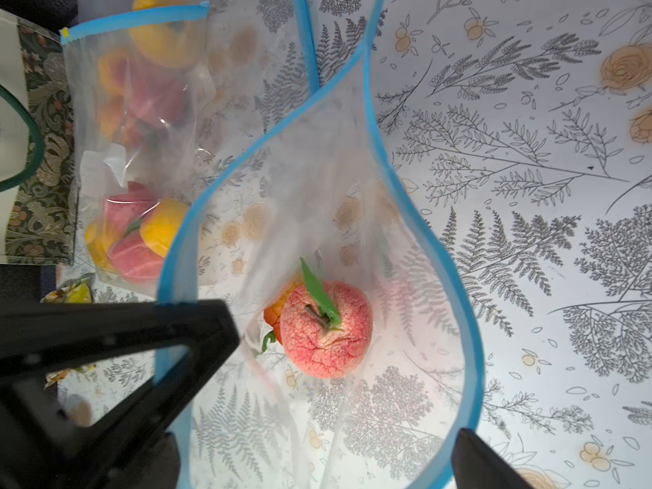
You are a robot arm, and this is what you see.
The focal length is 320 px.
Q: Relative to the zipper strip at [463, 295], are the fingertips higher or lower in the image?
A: lower
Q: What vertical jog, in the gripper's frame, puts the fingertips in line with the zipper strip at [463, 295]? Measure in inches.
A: 1.6 inches down
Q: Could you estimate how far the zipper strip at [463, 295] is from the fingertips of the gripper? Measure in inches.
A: 7.6 inches
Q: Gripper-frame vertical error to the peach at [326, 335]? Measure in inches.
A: 2.5 inches down
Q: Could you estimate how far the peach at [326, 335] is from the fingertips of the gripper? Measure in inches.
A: 5.7 inches
